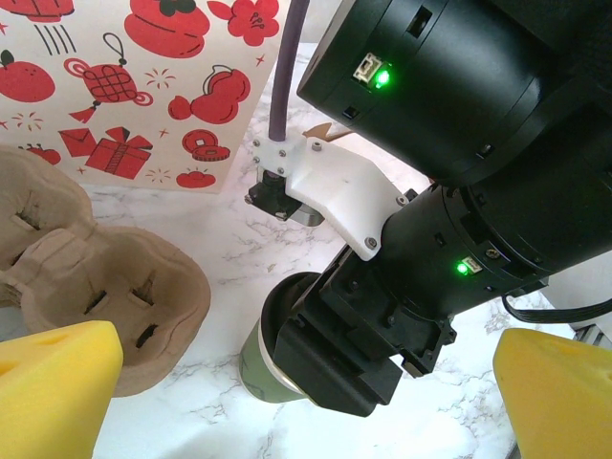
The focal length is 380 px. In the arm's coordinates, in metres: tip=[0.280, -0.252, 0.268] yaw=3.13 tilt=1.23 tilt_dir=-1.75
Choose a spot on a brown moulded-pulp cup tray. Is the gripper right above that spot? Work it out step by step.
Brown moulded-pulp cup tray: at (71, 270)
Where the gripper would land: (163, 458)
Gap right in the picture ≈ -0.096 m
Gap up in the picture ≈ 0.095 m
Picture right, in the arm's axes = (cos(yaw), sin(yaw)) = (cos(3.13), sin(3.13)) = (-1.000, 0.012)
Picture up, in the arm's axes = (-sin(yaw), cos(yaw)) = (-0.012, -1.000)
Move = gap right * picture right + gap up * picture up = -0.096 * (-1.000, 0.012) + 0.095 * (-0.012, -1.000) = (0.095, -0.096) m
Goal = tip + move = (0.280, -0.252) + (0.095, -0.096) = (0.375, -0.348) m
Distance to move = sqrt(0.095^2 + (-0.096)^2) = 0.135 m
Lined up (within 0.02 m)? 0.135 >= 0.02, so no
